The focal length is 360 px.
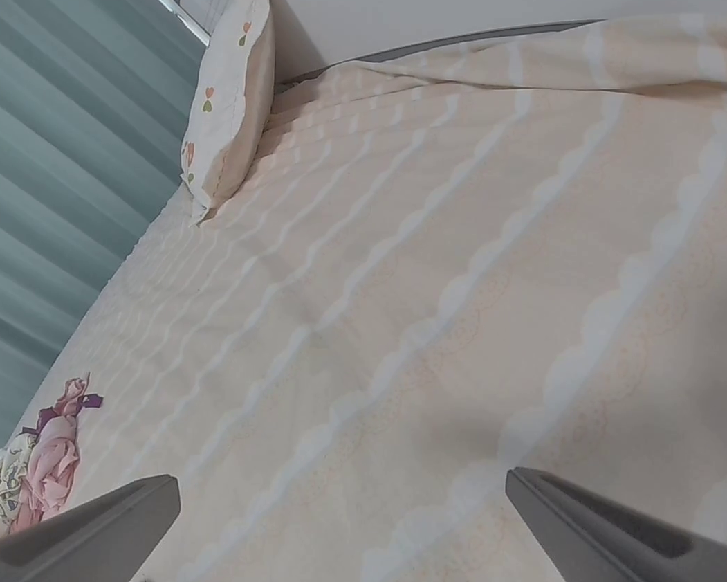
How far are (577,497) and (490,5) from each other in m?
0.358

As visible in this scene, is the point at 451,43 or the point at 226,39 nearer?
the point at 451,43

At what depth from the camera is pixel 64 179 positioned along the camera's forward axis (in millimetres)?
1148

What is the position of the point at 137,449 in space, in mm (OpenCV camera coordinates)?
(-235, 167, 314)

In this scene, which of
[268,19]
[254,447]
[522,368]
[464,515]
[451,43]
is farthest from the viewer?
[268,19]

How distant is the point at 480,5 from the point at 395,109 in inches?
5.57

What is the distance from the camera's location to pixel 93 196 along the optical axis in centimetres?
123.7

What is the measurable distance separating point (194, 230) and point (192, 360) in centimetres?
33.5

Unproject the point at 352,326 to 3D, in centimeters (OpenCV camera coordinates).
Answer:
(-0.7, 2.3, 22.9)

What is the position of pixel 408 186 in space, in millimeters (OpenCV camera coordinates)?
(37, -83, 283)

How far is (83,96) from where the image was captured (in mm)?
1061

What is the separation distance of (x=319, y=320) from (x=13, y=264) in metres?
1.740

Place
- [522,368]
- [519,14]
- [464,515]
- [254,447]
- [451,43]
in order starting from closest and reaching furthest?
[464,515] < [522,368] < [254,447] < [519,14] < [451,43]

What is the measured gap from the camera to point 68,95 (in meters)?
1.025

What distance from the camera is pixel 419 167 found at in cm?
29.0

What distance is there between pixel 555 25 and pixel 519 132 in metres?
0.107

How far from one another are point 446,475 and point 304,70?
754 mm

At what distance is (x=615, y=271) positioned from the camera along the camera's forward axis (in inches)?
5.67

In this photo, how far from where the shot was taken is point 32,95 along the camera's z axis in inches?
37.23

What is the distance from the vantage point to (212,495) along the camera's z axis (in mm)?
216

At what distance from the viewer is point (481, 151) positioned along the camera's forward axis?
0.251m

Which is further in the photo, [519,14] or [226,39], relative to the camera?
[226,39]

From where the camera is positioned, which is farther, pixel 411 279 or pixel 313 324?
pixel 313 324
